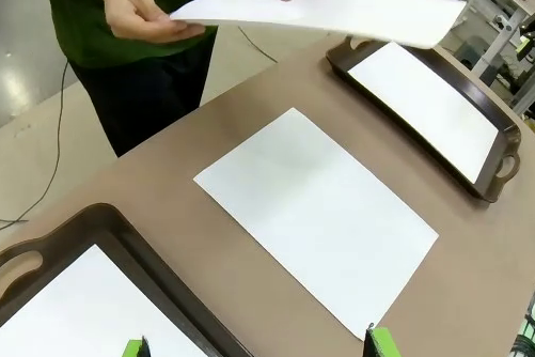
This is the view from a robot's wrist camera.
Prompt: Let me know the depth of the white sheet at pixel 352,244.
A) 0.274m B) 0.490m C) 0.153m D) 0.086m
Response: B)

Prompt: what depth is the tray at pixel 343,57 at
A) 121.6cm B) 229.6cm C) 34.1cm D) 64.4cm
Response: D)

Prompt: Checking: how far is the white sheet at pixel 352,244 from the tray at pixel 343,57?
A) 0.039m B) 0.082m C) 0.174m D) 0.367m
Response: D)

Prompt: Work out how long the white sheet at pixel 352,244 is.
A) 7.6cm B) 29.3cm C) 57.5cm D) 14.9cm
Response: B)

